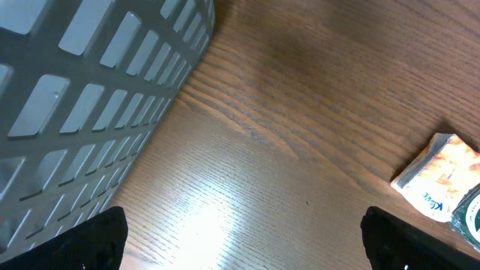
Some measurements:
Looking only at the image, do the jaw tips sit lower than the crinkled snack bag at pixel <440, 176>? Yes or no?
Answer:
Yes.
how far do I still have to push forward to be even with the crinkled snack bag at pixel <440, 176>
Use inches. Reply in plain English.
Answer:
Counting only the direction the gripper points, the crinkled snack bag at pixel <440, 176> is ahead of the jaw tips by 4.8in.
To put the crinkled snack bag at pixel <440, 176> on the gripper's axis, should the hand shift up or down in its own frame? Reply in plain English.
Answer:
In the end effector's frame, pointing straight at the crinkled snack bag at pixel <440, 176> requires the gripper to move down.
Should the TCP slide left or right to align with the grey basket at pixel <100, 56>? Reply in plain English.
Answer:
Aligning the TCP with the grey basket at pixel <100, 56> requires a shift to the left.
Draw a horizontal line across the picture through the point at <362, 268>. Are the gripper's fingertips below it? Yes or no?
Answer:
No.
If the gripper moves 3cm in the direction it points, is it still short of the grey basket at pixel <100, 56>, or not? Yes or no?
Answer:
yes
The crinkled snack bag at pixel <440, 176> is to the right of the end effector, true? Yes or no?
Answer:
yes
